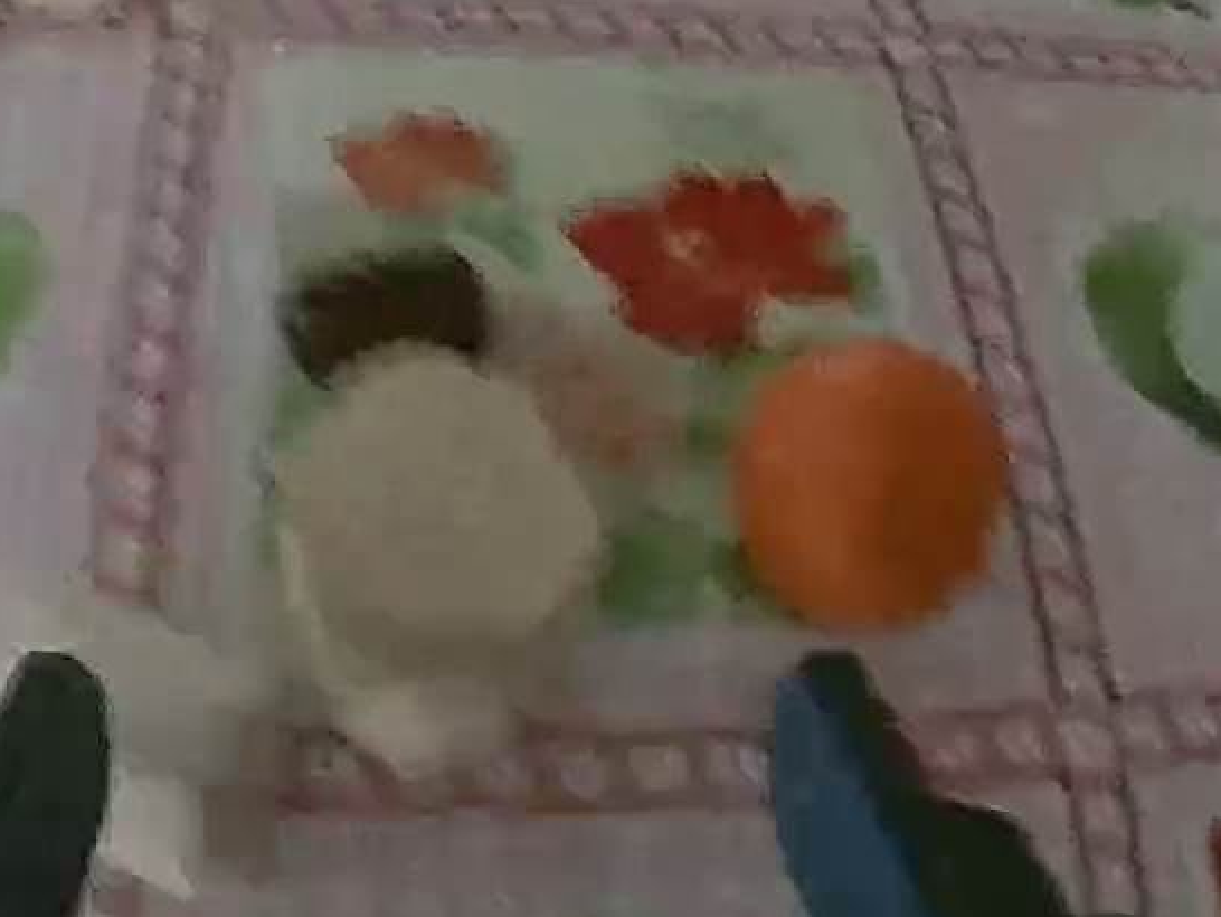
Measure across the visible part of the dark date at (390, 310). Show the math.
Physical size: about 2.7 cm
Endpoints: (280, 330), (487, 294)
Size in pixels = sqrt((487 - 280)^2 + (330 - 294)^2) = 210 px
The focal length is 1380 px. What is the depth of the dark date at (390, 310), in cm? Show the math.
Depth = focal length * physical size / size in pixels = 1380 * 2.7 / 210 = 17.7 cm
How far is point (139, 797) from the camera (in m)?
0.14
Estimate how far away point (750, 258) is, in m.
0.20
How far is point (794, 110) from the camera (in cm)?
21.6
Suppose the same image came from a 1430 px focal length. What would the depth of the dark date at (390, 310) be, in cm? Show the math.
Depth = focal length * physical size / size in pixels = 1430 * 2.7 / 210 = 18.4 cm
